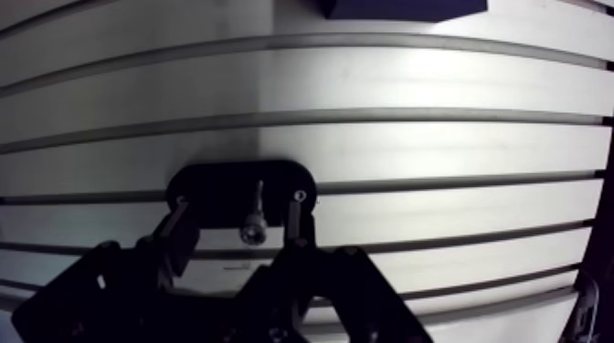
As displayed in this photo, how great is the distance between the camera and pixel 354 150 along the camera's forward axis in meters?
0.233

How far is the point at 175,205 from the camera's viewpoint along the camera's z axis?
0.233m

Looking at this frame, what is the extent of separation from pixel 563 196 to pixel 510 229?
6.2cm

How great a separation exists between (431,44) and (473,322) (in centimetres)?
24.2

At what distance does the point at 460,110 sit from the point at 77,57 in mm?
281

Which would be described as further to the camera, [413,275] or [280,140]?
[413,275]

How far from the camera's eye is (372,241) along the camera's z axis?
0.836 ft

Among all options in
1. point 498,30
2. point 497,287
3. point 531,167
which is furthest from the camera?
point 497,287

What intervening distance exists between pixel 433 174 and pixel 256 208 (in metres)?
0.126

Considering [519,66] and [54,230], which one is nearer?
[519,66]

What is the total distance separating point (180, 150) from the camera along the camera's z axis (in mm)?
232

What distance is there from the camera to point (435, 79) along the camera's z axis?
21.6 cm

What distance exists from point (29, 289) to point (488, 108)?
0.466m

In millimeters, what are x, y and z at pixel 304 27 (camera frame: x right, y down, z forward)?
(1, -96, 205)

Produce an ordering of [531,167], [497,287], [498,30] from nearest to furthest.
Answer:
[498,30] < [531,167] < [497,287]

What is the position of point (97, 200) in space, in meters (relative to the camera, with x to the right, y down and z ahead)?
(-0.167, 0.016, 0.248)

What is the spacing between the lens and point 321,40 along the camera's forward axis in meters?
0.213

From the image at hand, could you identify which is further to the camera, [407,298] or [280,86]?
[407,298]

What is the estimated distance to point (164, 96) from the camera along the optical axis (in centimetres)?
21.9

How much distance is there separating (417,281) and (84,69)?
12.20 inches

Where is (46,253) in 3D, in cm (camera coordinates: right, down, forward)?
(-24.6, 6.9, 26.3)

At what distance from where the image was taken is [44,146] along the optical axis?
0.232m

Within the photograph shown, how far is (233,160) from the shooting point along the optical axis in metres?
0.234
